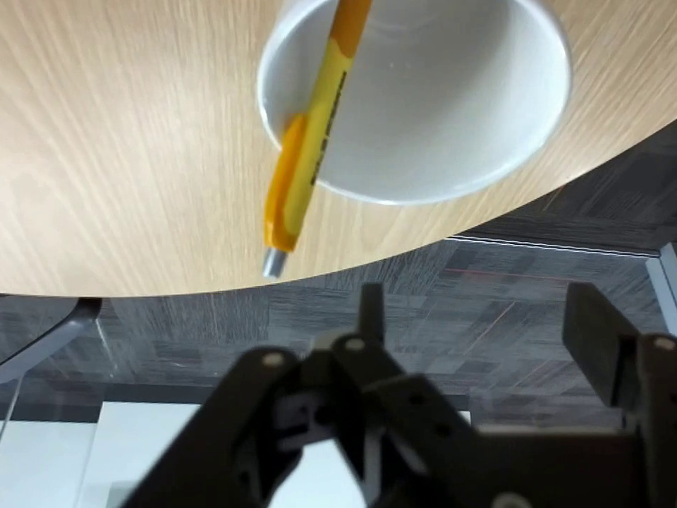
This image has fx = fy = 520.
**Question:** Looking at this photo, what's the depth of pixel <410, 138>, in cm? Digits only.
**Answer:** 21.1

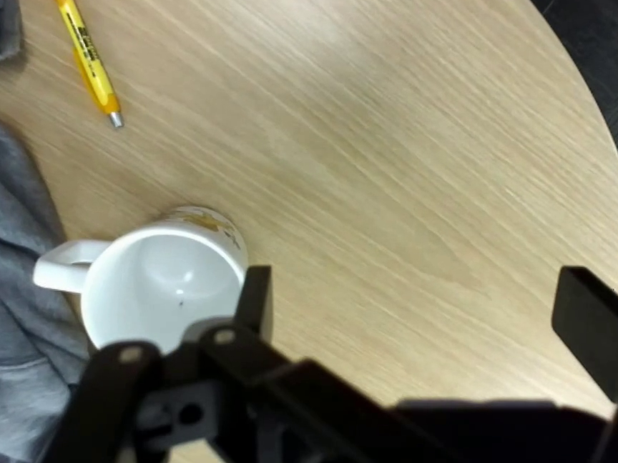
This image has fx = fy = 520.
**Question:** Looking at this photo, what's the depth of the mug seen at <159, 289>, in cm? Digits only.
**Answer:** 37.7

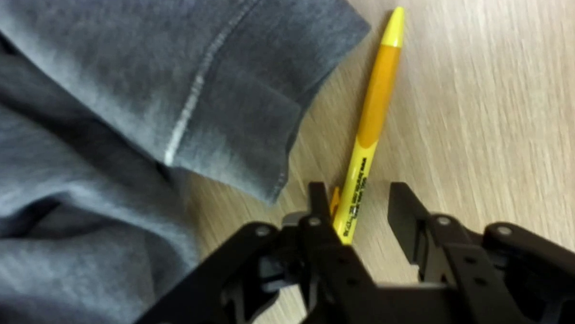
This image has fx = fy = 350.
**Question:** Looking at this photo, what's the depth of pixel <235, 80>, in cm? Digits only.
**Answer:** 13.6

